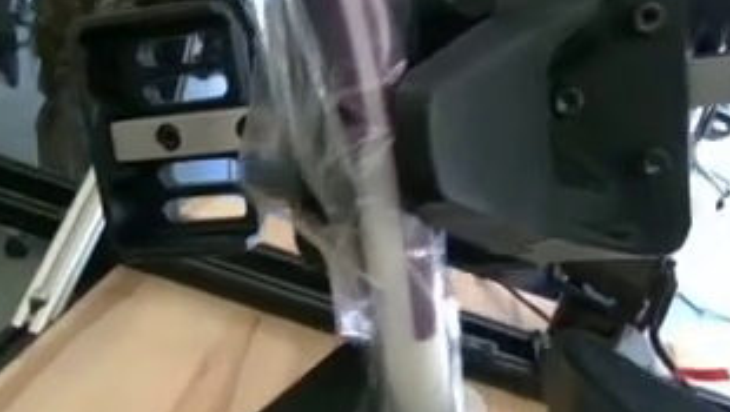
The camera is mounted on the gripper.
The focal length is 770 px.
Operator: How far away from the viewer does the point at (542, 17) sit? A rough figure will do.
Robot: Roughly 12 cm
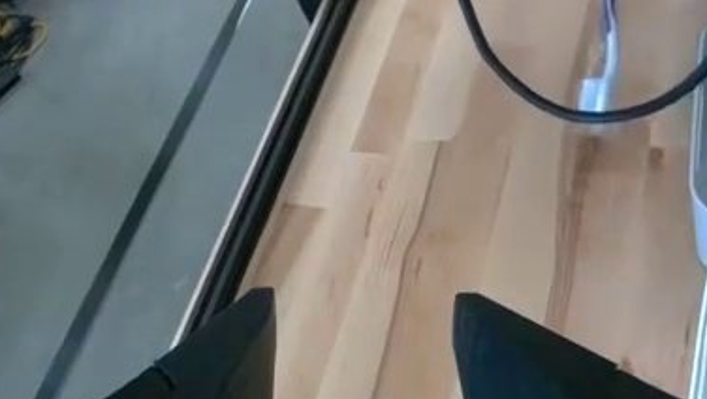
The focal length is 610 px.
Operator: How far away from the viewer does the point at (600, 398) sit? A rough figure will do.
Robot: Roughly 7 cm
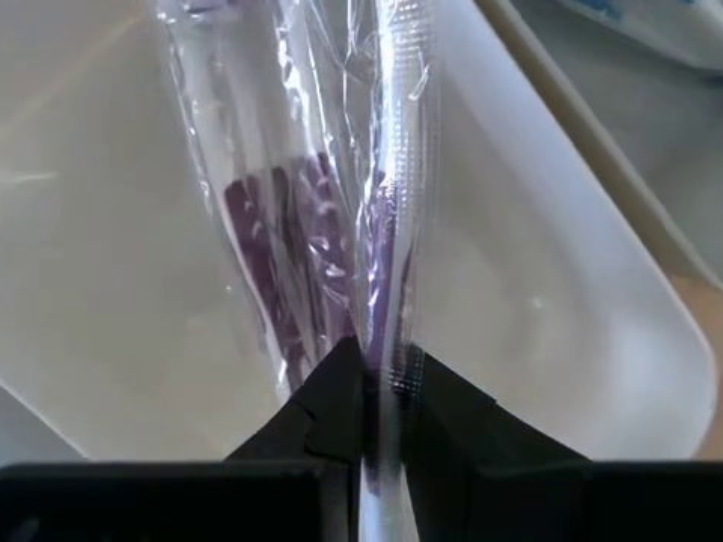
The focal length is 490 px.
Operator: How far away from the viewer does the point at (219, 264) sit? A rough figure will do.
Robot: Roughly 17 cm
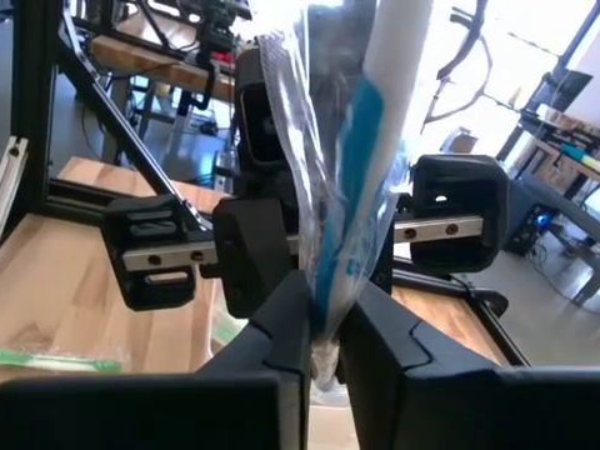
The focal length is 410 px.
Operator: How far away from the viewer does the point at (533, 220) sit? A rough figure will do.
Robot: Roughly 327 cm
